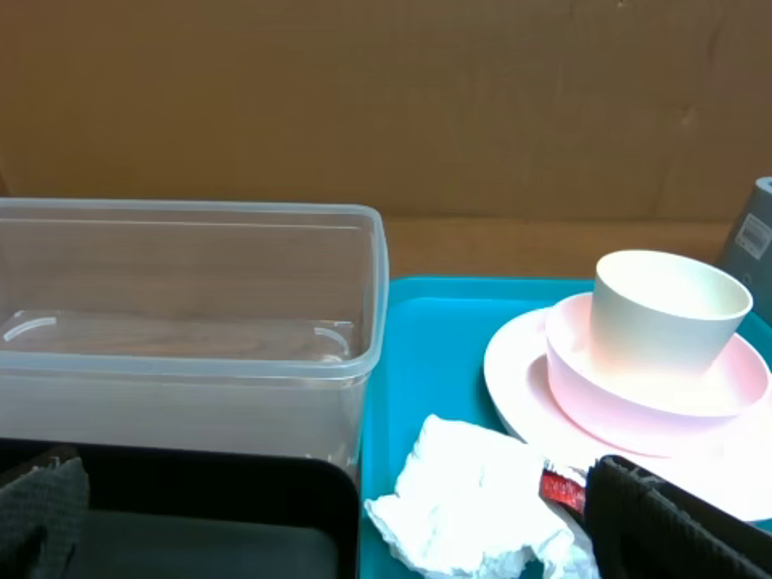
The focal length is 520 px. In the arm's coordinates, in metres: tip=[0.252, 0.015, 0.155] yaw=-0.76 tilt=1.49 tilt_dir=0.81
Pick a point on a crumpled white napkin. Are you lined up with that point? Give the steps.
Crumpled white napkin: at (462, 494)
Spot straight below the gripper: below the picture
Error right in the picture ≈ 0.057 m
Error up in the picture ≈ 0.091 m
Picture right, in the arm's axes = (cos(yaw), sin(yaw)) = (cos(-0.76), sin(-0.76)) = (0.725, -0.689)
Picture up, in the arm's axes = (-sin(yaw), cos(yaw)) = (0.689, 0.725)
Move = error right × picture right + error up × picture up = 0.057 × (0.725, -0.689) + 0.091 × (0.689, 0.725) = (0.104, 0.027) m
Target = tip + move = (0.252, 0.015) + (0.104, 0.027) = (0.356, 0.042) m
Distance to move = √(0.104² + 0.027²) = 0.107 m
Lined up (within 0.02 m)? 0.107 ≥ 0.02, so no
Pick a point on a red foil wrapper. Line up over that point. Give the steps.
Red foil wrapper: at (562, 486)
Spot straight below the gripper: below the picture
Error right in the picture ≈ 0.104 m
Error up in the picture ≈ 0.097 m
Picture right, in the arm's axes = (cos(yaw), sin(yaw)) = (cos(-0.76), sin(-0.76)) = (0.725, -0.689)
Picture up, in the arm's axes = (-sin(yaw), cos(yaw)) = (0.689, 0.725)
Move = error right × picture right + error up × picture up = 0.104 × (0.725, -0.689) + 0.097 × (0.689, 0.725) = (0.142, -0.001) m
Target = tip + move = (0.252, 0.015) + (0.142, -0.001) = (0.394, 0.014) m
Distance to move = √(0.142² + (-0.001)²) = 0.142 m
Lined up to begin with (within 0.02 m)? 0.142 ≥ 0.02, so no
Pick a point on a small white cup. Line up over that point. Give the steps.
Small white cup: at (668, 314)
Spot straight below the gripper: below the picture
Error right in the picture ≈ 0.169 m
Error up in the picture ≈ 0.159 m
Picture right, in the arm's axes = (cos(yaw), sin(yaw)) = (cos(-0.76), sin(-0.76)) = (0.725, -0.689)
Picture up, in the arm's axes = (-sin(yaw), cos(yaw)) = (0.689, 0.725)
Move = error right × picture right + error up × picture up = 0.169 × (0.725, -0.689) + 0.159 × (0.689, 0.725) = (0.232, -0.001) m
Target = tip + move = (0.252, 0.015) + (0.232, -0.001) = (0.484, 0.014) m
Distance to move = √(0.232² + (-0.001)²) = 0.232 m
Lined up to begin with (within 0.02 m)? 0.232 ≥ 0.02, so no
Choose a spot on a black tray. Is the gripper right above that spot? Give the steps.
Black tray: at (145, 515)
Spot straight below the gripper: below the picture
Error right in the picture ≈ -0.100 m
Error up in the picture ≈ 0.109 m
Picture right, in the arm's axes = (cos(yaw), sin(yaw)) = (cos(-0.76), sin(-0.76)) = (0.725, -0.689)
Picture up, in the arm's axes = (-sin(yaw), cos(yaw)) = (0.689, 0.725)
Move = error right × picture right + error up × picture up = -0.100 × (0.725, -0.689) + 0.109 × (0.689, 0.725) = (0.003, 0.148) m
Target = tip + move = (0.252, 0.015) + (0.003, 0.148) = (0.255, 0.163) m
Distance to move = √(0.003² + 0.148²) = 0.148 m
Lined up (within 0.02 m)? 0.148 ≥ 0.02, so no
